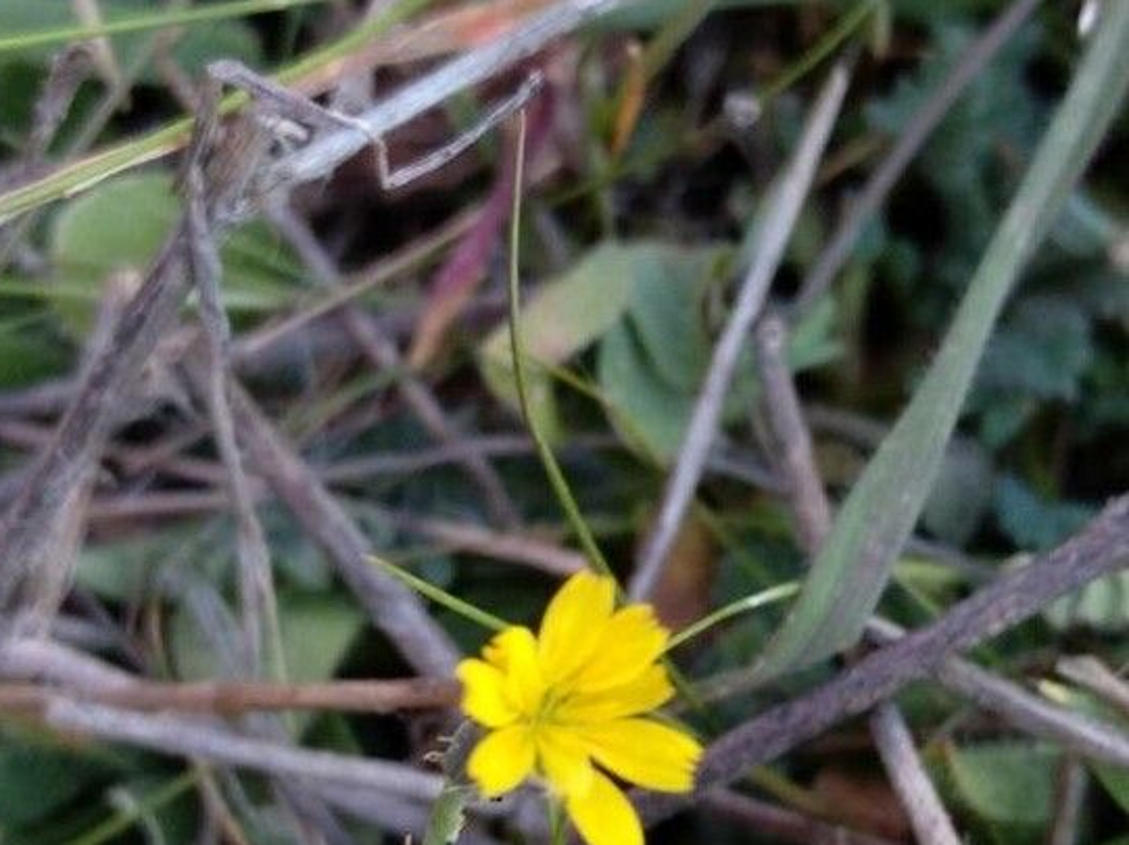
> what depth is the spot at pixel [900, 153] at
a) 96 millimetres
b) 330 millimetres
c) 613 millimetres
d) 178 millimetres
d
> i need the depth for the twig at [737, 332]
a) 174 millimetres
b) 248 millimetres
c) 353 millimetres
a
> What is the depth value of the dried brown stem at [887, 718]?
a) 161 millimetres
b) 246 millimetres
a
> Tell me how far it is between the spot at pixel [900, 153] and the broad green leaf at [5, 779].
a) 184 millimetres
b) 112 millimetres
c) 68 millimetres
d) 42 millimetres
c
